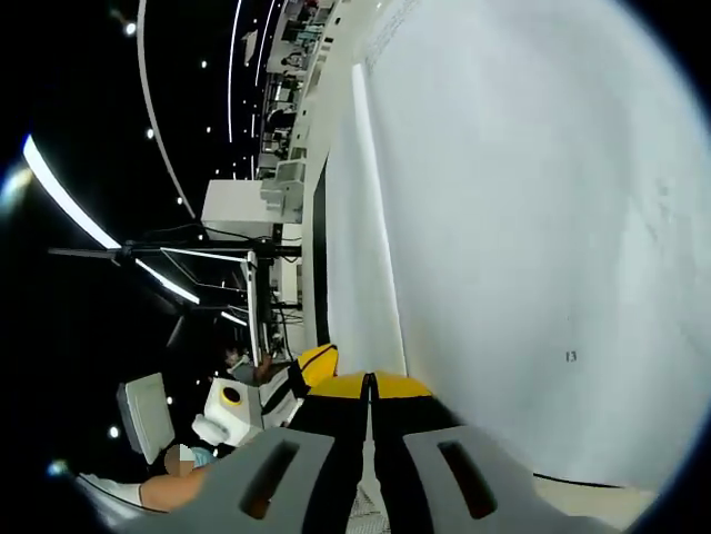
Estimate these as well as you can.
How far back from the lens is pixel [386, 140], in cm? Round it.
12

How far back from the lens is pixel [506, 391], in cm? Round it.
5

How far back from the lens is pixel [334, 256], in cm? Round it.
25

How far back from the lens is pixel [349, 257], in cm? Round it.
19

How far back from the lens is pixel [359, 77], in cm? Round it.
16

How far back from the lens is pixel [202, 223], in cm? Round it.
379

